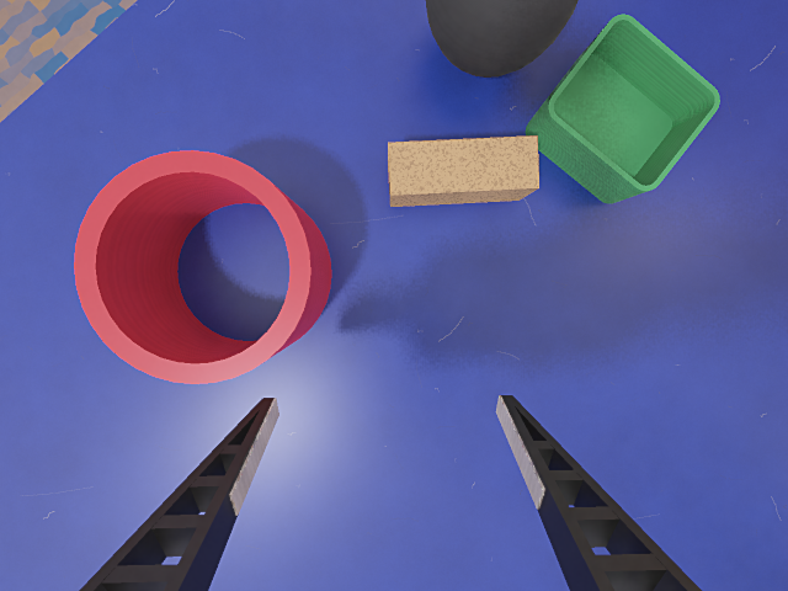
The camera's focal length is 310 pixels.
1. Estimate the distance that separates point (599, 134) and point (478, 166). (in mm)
81
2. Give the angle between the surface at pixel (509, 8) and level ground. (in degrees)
52
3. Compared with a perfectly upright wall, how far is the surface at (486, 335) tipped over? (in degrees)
90
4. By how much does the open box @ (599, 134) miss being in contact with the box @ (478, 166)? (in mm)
10
